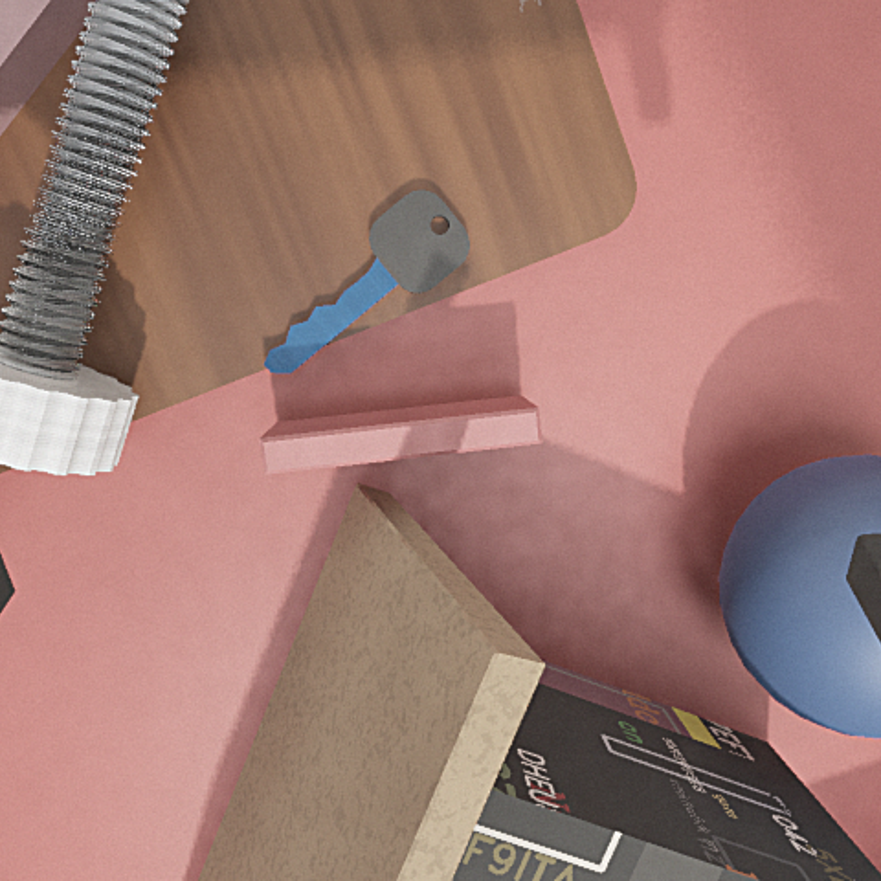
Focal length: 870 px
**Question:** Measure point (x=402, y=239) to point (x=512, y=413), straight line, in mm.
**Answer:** approximately 45 mm

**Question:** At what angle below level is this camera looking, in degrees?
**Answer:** approximately 81°

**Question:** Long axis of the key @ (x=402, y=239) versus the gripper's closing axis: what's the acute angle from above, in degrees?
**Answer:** approximately 38°

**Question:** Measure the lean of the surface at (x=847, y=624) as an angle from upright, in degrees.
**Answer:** approximately 53°

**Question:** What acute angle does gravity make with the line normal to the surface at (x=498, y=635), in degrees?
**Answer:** approximately 90°

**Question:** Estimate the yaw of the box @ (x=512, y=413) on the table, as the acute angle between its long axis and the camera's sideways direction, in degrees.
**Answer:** approximately 6°

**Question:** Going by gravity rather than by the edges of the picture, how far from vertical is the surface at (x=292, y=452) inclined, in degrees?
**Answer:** approximately 90°

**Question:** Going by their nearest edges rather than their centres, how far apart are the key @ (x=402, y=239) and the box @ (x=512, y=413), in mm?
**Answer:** approximately 10 mm

